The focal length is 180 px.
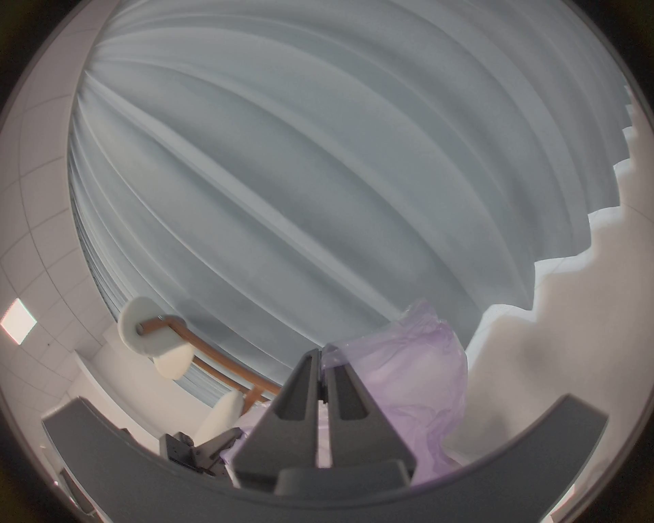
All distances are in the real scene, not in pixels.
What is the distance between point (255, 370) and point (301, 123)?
0.76m

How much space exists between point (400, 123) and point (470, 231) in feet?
0.65

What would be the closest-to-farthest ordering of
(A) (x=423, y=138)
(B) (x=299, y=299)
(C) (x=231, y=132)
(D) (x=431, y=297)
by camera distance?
1. (A) (x=423, y=138)
2. (C) (x=231, y=132)
3. (D) (x=431, y=297)
4. (B) (x=299, y=299)

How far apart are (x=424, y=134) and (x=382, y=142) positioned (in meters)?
0.06

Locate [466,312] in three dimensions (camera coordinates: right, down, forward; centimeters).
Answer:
(32.1, 11.5, 32.5)

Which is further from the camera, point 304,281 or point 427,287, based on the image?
point 304,281

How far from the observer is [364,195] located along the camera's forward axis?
0.896ft

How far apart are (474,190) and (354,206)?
0.18 meters

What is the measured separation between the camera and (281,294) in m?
0.38

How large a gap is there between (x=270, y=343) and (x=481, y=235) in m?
0.55

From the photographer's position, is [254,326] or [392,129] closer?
[392,129]

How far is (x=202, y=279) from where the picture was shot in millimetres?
437

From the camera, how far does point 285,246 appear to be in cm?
38.6

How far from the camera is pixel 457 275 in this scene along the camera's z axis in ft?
1.02

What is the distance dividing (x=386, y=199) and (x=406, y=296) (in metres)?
0.17

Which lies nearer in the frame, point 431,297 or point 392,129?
point 392,129

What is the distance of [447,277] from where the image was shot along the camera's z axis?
0.31m

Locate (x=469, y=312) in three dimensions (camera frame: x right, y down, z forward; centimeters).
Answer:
(33.1, 11.6, 32.7)

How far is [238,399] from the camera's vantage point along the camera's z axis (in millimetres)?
349

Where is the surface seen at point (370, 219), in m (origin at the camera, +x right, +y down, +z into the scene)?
(0.072, -0.069, 0.275)

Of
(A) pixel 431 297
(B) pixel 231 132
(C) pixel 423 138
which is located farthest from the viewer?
(A) pixel 431 297

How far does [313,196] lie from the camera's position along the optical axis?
0.26m

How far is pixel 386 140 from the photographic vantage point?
202 millimetres
